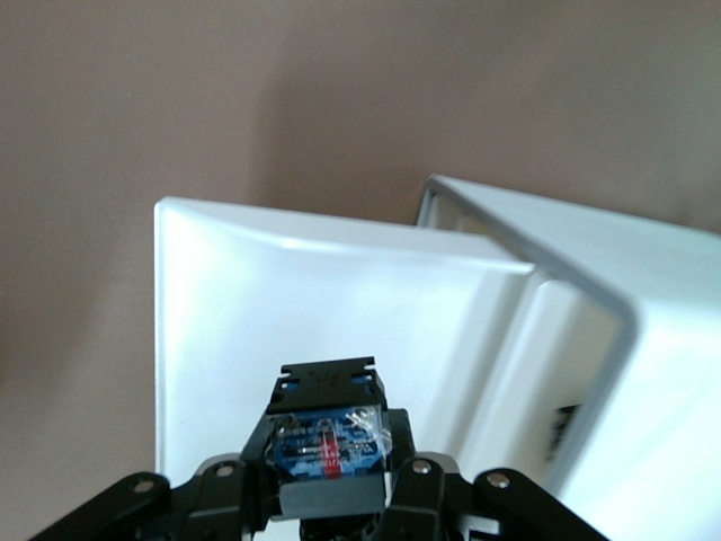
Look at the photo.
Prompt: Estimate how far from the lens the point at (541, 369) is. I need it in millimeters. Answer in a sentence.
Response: Seen from the camera, the point at (541, 369) lies at a depth of 277 mm.

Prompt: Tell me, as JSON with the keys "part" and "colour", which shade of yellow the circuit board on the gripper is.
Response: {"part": "circuit board on the gripper", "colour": "blue, not yellow"}

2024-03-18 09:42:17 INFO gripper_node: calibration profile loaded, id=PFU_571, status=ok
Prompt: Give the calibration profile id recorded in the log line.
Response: PFU_571

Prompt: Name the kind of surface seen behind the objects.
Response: It is a plain, brownish-beige surface.

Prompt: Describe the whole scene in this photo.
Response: A glossy white, box-like object with a panel that looks like an open door or lid stands against a plain brownish background. In the foreground, at the bottom edge, is a black gripper with a blue circuit board visible under a clear cover. A grey strip runs around the rim of the white object's opening.

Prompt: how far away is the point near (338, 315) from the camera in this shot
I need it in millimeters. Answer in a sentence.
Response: The camera sees the point near (338, 315) at a depth of 320 mm.

